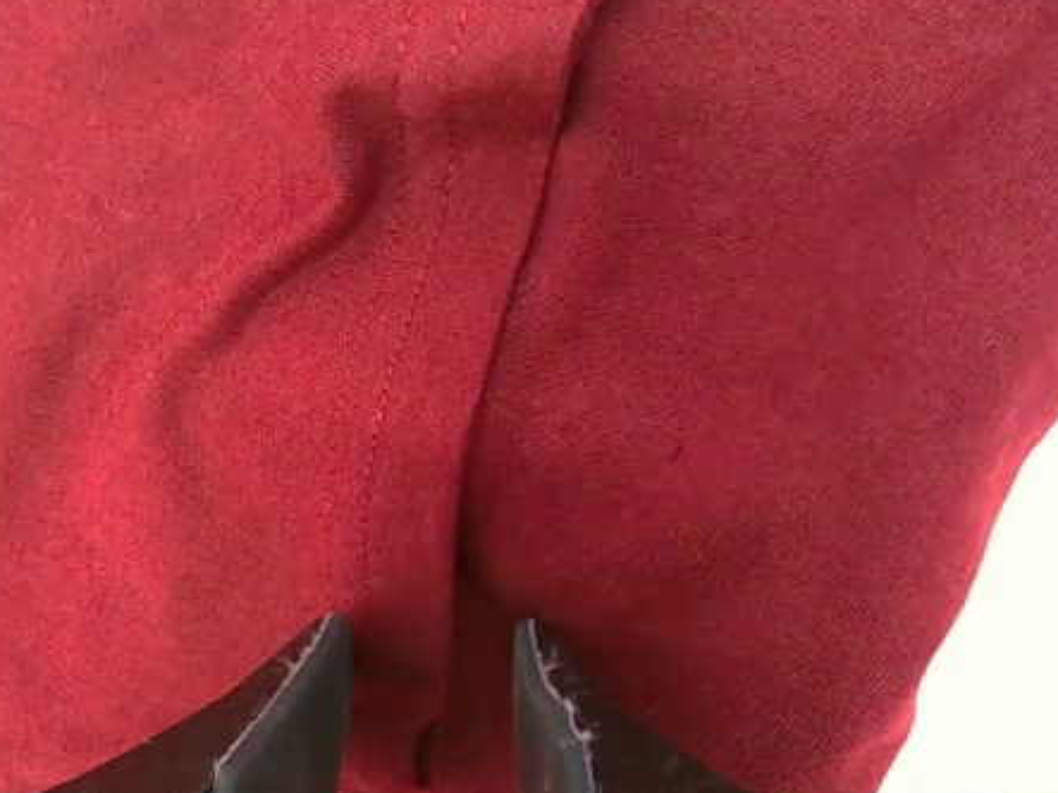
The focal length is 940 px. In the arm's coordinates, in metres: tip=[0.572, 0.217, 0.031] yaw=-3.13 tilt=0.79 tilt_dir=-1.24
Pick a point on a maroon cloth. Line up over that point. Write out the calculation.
Maroon cloth: pixel (177, 302)
Where the gripper would land: (429, 641)
Error right in the picture ≈ -0.039 m
Error up in the picture ≈ 0.053 m
Picture right, in the arm's axes = (cos(yaw), sin(yaw)) = (cos(-3.13), sin(-3.13)) = (-1.000, -0.012)
Picture up, in the arm's axes = (-sin(yaw), cos(yaw)) = (0.012, -1.000)
Move = error right × picture right + error up × picture up = -0.039 × (-1.000, -0.012) + 0.053 × (0.012, -1.000) = (0.040, -0.053) m
Target = tip + move = (0.572, 0.217) + (0.040, -0.053) = (0.612, 0.164) m
Length of the move = √(0.040² + (-0.053)²) = 0.066 m
Lined up already (within 0.02 m)? 0.066 ≥ 0.02, so no
